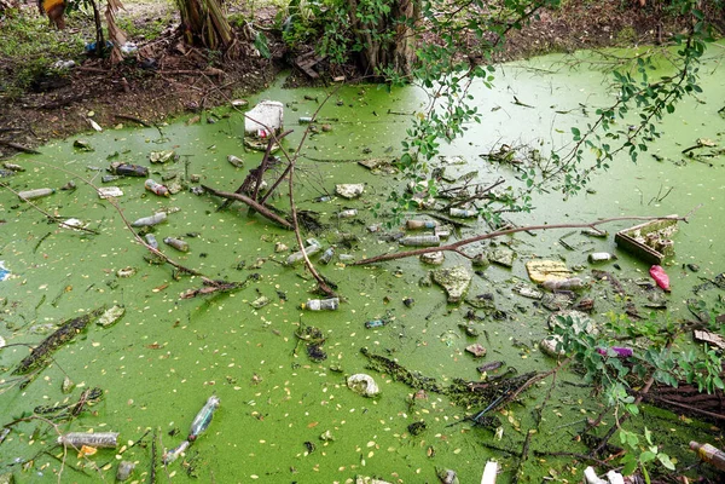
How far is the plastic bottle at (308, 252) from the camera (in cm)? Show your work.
Opposite edges: (286, 263), (320, 245)
Actual span ≈ 20.4 cm
Apparent span = √((320 − 286)² + (263 − 245)²) = 38 px
Focal length ≈ 500 px
Distance from the camera = focal length × actual span / apparent span = 500 × 20.4 / 38 = 268.4 cm
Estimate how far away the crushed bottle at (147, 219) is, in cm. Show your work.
Opposite edges: (131, 225), (167, 214)
Actual span ≈ 21.2 cm
Apparent span = √((167 − 131)² + (225 − 214)²) = 38 px
Distance from the camera = focal length × actual span / apparent span = 500 × 21.2 / 38 = 278.9 cm
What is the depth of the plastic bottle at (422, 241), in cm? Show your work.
Opposite edges: (398, 241), (440, 240)
Actual span ≈ 22.8 cm
Apparent span = √((440 − 398)² + (241 − 240)²) = 42 px
Distance from the camera = focal length × actual span / apparent span = 500 × 22.8 / 42 = 271.4 cm
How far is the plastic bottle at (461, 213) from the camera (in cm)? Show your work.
Opposite edges: (448, 211), (477, 215)
Actual span ≈ 17.2 cm
Apparent span = √((477 − 448)² + (215 − 211)²) = 29 px
Distance from the camera = focal length × actual span / apparent span = 500 × 17.2 / 29 = 296.6 cm
